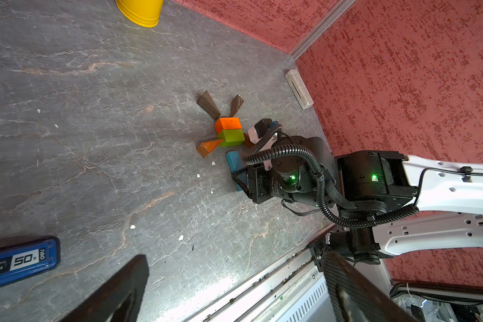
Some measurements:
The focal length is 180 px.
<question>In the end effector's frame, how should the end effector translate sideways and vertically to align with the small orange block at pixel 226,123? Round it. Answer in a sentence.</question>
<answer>The in-plane displacement from the gripper axis to the small orange block at pixel 226,123 amounts to 2 cm to the left and 4 cm down.</answer>
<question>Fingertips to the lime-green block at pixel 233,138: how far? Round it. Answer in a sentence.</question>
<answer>The lime-green block at pixel 233,138 sits 35 cm from the gripper's fingertips.</answer>
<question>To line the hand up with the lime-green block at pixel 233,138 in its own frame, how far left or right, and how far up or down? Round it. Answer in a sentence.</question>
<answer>To center the lime-green block at pixel 233,138 on the tool axis, the gripper moves 1 cm to the left and 7 cm down.</answer>
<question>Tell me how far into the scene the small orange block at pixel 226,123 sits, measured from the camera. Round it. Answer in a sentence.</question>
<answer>The small orange block at pixel 226,123 is at a depth of 44 cm.</answer>
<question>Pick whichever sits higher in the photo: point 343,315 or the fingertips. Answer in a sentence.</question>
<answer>The fingertips are higher in the photo.</answer>
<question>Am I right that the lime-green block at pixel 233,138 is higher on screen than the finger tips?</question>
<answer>Yes.</answer>
